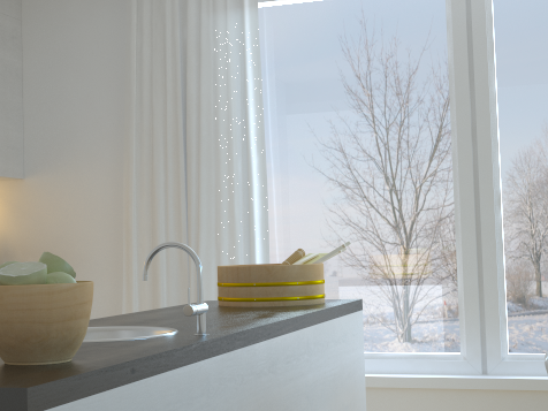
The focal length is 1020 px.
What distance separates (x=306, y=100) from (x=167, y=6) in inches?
33.2

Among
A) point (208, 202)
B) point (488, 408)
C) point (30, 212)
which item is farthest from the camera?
point (30, 212)

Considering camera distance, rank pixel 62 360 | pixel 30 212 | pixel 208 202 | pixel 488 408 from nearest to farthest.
pixel 62 360, pixel 488 408, pixel 208 202, pixel 30 212

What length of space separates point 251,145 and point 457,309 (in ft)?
4.04

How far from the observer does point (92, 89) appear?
5.24 meters

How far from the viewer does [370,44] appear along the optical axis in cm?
493

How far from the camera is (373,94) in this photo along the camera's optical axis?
16.1 ft

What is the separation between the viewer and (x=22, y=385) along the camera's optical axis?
150 cm

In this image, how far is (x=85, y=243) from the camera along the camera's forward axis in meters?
5.22

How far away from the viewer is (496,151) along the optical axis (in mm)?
4730

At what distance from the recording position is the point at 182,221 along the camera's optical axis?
4.97 metres

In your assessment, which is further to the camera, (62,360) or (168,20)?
(168,20)

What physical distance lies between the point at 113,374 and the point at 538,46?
347 cm

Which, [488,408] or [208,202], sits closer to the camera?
[488,408]

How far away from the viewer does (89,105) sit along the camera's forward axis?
5.24 metres

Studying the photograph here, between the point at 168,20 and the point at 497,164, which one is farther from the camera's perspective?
the point at 168,20

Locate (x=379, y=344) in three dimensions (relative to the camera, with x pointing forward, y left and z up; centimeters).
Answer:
(487, -49, -66)

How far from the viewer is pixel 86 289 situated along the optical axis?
1.80 metres

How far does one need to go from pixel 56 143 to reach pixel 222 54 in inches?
40.7

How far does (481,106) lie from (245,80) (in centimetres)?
111

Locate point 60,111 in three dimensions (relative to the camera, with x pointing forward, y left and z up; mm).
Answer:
(5286, 1122, 496)

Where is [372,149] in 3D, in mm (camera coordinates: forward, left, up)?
(4908, -468, 270)

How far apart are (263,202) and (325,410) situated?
1.90m
